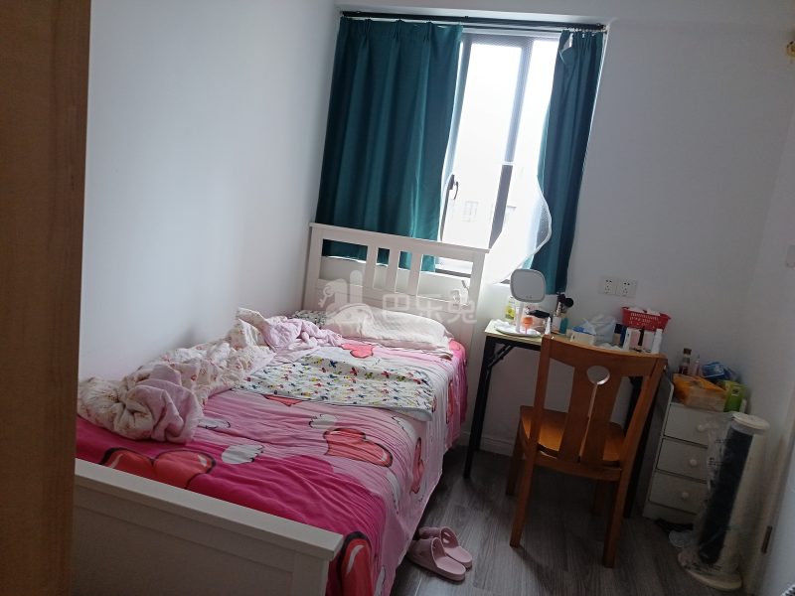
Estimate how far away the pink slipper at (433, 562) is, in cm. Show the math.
Edges: (410, 544), (466, 570)
True size parallel to the image plane ≈ 23.0 cm
Size in the image = √((466 − 410)² + (570 − 544)²) = 62 px
Focal length ≈ 550 px
Distance = focal length × true size / size in the image = 550 × 23.0 / 62 = 204.0 cm
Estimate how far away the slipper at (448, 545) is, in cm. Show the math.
Edges: (420, 529), (472, 562)
True size parallel to the image plane ≈ 24.0 cm
Size in the image = √((472 − 420)² + (562 − 529)²) = 62 px
Distance = focal length × true size / size in the image = 550 × 24.0 / 62 = 212.9 cm
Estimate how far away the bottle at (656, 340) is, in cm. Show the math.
Edges: (659, 328), (654, 354)
True size parallel to the image plane ≈ 11.9 cm
Size in the image = √((659 − 654)² + (354 − 328)²) = 26 px
Distance = focal length × true size / size in the image = 550 × 11.9 / 26 = 251.7 cm
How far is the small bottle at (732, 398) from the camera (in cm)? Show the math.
Edges: (735, 382), (732, 411)
True size parallel to the image plane ≈ 13.3 cm
Size in the image = √((735 − 732)² + (411 − 382)²) = 29 px
Distance = focal length × true size / size in the image = 550 × 13.3 / 29 = 252.2 cm
